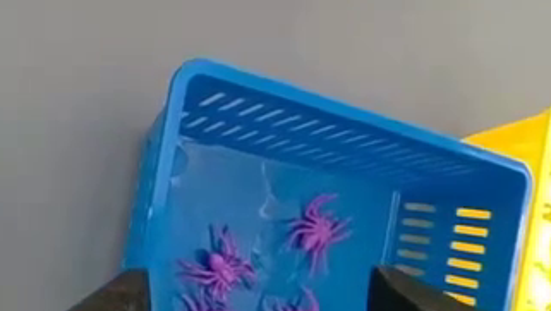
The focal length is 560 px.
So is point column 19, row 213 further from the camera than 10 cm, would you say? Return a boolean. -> true
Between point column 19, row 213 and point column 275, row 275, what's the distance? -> approx. 10.5 cm
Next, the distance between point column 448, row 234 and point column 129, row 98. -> approx. 14.5 cm
